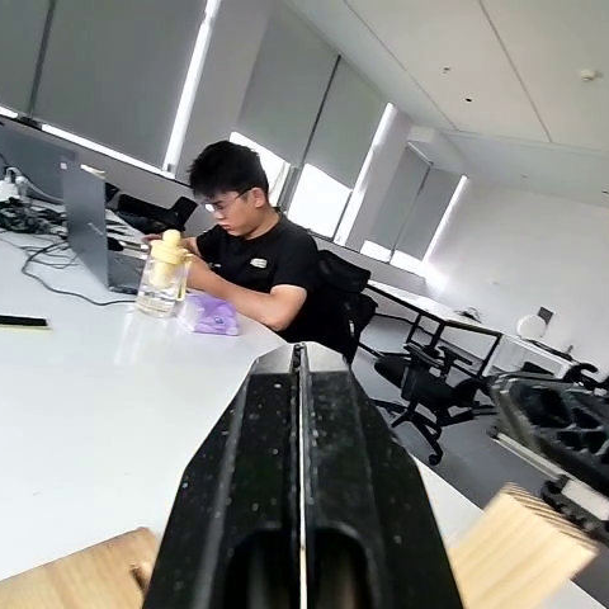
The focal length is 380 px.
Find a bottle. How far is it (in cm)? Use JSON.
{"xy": [163, 288], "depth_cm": 79.2}
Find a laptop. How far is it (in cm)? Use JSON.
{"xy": [117, 275], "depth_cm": 87.6}
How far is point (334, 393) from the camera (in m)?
0.071
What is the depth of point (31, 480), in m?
0.338
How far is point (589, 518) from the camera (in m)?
0.164
